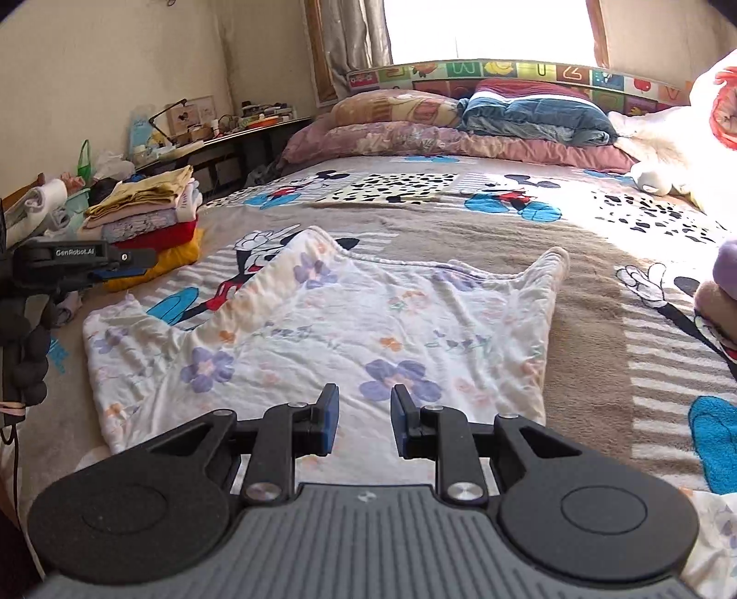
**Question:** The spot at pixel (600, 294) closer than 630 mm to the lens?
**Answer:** yes

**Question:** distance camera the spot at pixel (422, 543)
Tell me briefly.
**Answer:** Maybe 44 mm.

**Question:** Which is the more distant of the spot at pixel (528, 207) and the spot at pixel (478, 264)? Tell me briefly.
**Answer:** The spot at pixel (528, 207), by depth.

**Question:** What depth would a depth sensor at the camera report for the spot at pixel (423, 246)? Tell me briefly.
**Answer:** Approximately 449 mm.

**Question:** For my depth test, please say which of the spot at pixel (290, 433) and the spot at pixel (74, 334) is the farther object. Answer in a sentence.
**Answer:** It would be the spot at pixel (74, 334).

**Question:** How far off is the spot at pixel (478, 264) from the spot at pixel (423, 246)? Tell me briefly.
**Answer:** About 87 mm.

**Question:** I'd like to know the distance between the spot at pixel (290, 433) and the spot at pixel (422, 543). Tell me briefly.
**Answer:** Around 45 mm, point to point.

